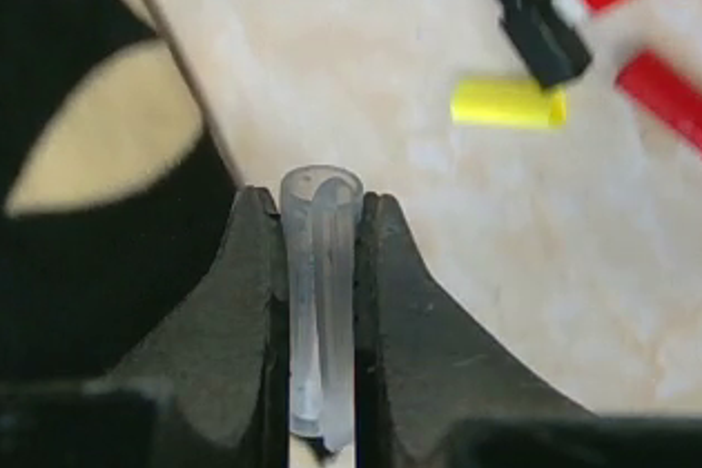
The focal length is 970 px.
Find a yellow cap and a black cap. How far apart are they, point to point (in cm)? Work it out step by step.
Yellow cap: at (495, 103), depth: about 26.4 cm
Black cap: at (549, 47), depth: about 24.2 cm
Difference across the image: about 1.7 cm
Depth difference = 26.4 - 24.2 = 2.2 cm
Distance = sqrt(difference across the image^2 + depth difference^2) = sqrt(1.7^2 + 2.2^2) = 2.8 cm
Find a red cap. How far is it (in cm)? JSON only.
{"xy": [654, 83], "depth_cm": 23.6}
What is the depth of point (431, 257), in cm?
32.3
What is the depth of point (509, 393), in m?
0.076
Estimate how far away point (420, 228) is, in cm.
31.8
